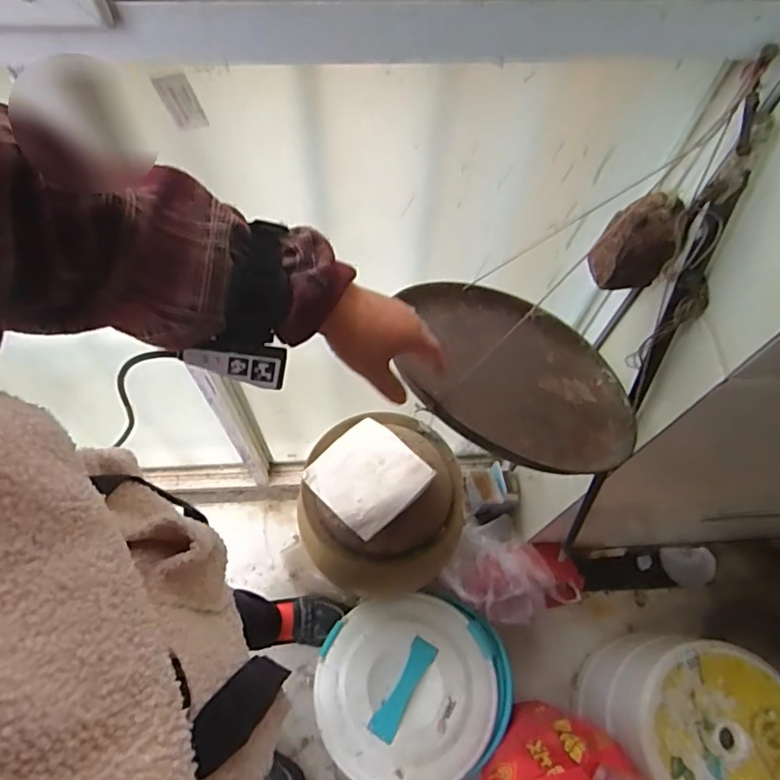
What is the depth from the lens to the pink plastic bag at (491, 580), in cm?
111.0
